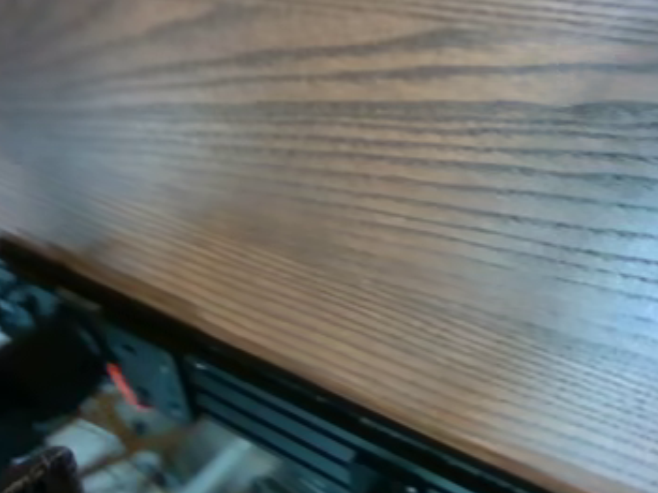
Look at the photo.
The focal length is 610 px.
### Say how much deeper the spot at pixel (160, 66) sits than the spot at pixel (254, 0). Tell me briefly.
By about 5.4 centimetres.

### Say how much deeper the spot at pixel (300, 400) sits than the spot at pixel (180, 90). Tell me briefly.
By about 4.5 centimetres.

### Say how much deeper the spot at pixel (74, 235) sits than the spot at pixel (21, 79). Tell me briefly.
By about 6.2 centimetres.

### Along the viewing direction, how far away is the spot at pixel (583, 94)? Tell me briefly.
18.3 centimetres from the camera.

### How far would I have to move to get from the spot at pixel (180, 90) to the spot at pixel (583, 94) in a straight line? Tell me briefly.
Straight line: 19.0 centimetres.

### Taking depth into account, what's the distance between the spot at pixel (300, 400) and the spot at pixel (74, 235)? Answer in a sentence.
I get 21.7 centimetres.

